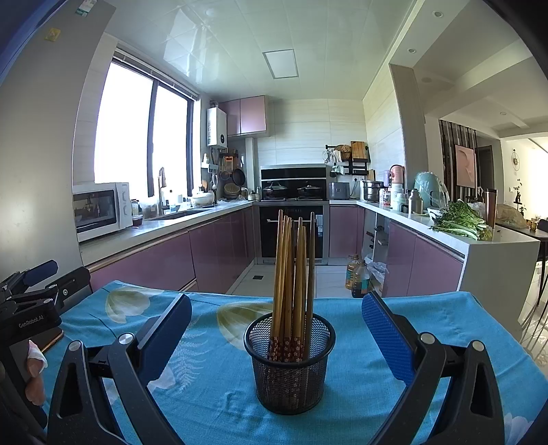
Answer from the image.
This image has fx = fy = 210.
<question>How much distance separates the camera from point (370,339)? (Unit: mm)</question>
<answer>About 276 millimetres.</answer>
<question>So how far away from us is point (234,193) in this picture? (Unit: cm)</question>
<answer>About 279.8 centimetres.</answer>
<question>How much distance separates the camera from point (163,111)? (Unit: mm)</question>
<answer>About 1649 millimetres.</answer>
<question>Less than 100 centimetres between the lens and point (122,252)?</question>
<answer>Yes.</answer>
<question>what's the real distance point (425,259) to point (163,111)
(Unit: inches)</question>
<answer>About 96.4 inches.</answer>
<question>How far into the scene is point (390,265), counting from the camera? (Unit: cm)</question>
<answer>About 125.4 centimetres.</answer>
